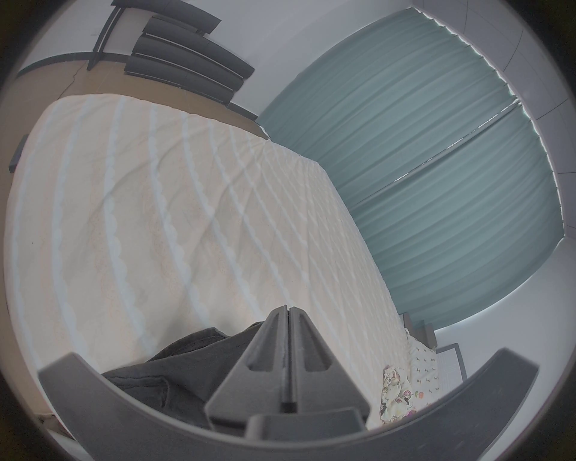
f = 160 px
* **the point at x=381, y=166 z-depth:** 1.232 m
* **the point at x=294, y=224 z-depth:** 0.446 m
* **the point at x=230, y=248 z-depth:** 0.254 m
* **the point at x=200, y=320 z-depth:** 0.168 m
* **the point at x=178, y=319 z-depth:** 0.149 m
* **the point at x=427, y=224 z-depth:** 1.097 m
